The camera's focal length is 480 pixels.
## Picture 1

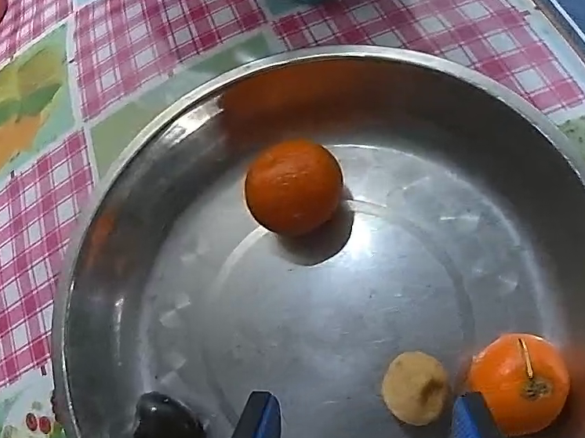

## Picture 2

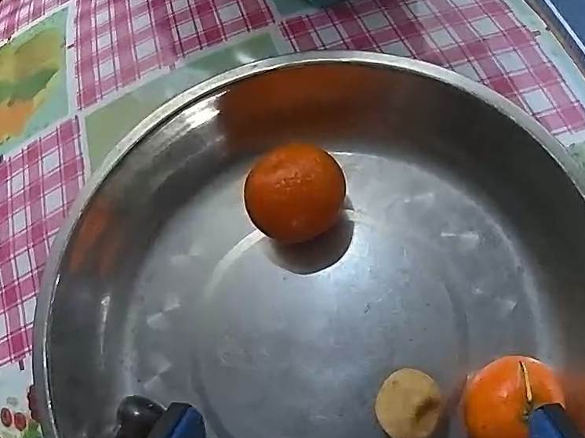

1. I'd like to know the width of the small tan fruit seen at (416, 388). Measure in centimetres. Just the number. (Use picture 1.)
2.8
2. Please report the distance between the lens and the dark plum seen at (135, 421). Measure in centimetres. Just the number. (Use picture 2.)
16.7
